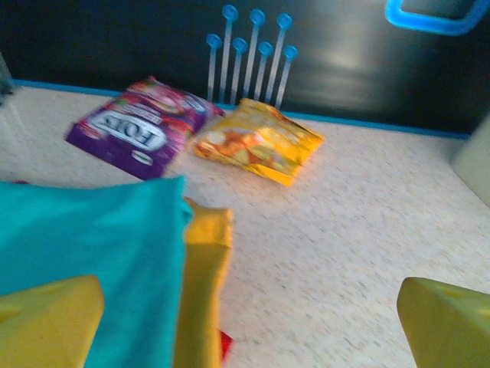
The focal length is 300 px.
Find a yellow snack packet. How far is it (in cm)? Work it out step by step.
Location: (256, 142)
Edge pixels: (214, 124), (311, 156)
Size in pixels = sqrt((311 - 214)^2 + (156 - 124)^2) = 102 px
Actual size: about 12.8 cm
Distance from the camera = focal length * actual size / size in pixels = 300 * 12.8 / 102 = 37.6 cm
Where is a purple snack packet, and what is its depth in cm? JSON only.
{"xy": [138, 126], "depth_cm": 35.2}
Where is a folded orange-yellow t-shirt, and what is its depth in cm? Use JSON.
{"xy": [202, 284], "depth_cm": 18.9}
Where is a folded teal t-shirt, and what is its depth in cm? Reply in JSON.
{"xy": [84, 245], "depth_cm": 17.3}
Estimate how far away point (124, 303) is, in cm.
15.6
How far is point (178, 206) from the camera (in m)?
0.189
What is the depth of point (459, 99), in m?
0.488
